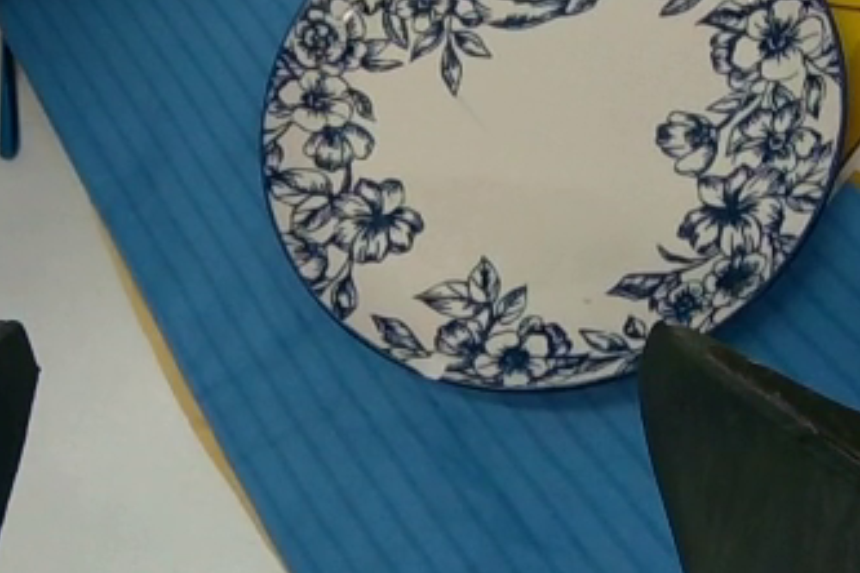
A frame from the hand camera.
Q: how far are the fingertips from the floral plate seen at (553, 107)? around 26.2 cm
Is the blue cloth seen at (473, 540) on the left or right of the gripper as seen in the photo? right
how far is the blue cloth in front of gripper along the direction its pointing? around 6.0 cm
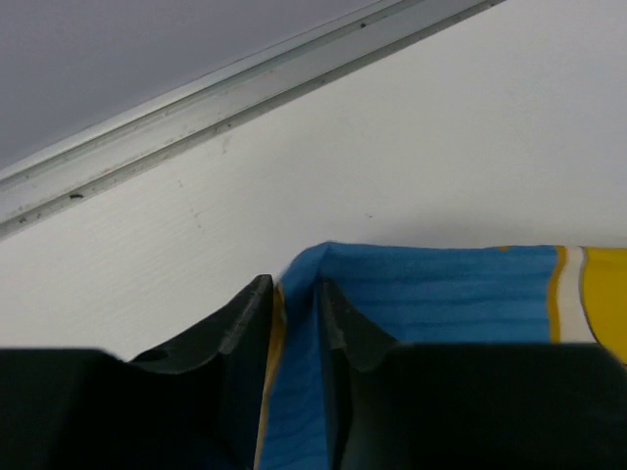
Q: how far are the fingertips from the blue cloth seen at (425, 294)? around 6.9 cm
